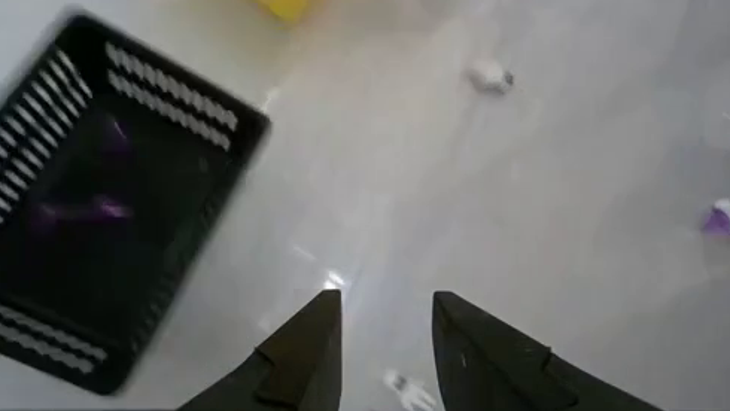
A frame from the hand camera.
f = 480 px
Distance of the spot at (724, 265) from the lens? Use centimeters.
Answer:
Approx. 41.6 centimeters
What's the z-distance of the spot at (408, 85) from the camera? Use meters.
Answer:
Approx. 0.352 meters
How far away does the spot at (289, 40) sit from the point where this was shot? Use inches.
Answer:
Approx. 12.9 inches
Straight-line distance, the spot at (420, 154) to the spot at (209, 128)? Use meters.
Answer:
Approx. 0.145 meters
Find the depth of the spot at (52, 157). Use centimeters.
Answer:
Approx. 25.7 centimeters
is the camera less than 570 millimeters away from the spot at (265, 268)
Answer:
Yes
